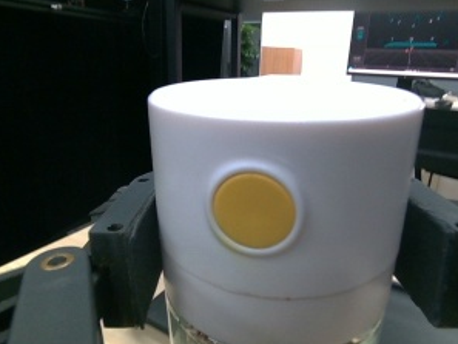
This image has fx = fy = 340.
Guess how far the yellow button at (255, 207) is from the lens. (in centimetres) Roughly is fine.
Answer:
6 centimetres
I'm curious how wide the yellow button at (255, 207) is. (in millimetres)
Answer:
15 millimetres
